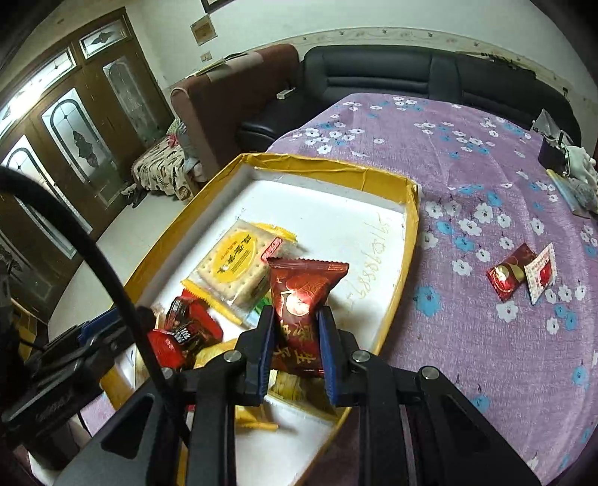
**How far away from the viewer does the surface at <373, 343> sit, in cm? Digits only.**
15.4

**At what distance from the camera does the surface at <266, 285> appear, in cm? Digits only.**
19.5

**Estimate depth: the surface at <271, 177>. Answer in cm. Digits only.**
28.3

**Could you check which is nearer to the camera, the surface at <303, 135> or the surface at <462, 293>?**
surface at <462, 293>

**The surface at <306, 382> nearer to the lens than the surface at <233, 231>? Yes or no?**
yes

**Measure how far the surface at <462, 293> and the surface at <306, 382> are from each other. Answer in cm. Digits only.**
14.8

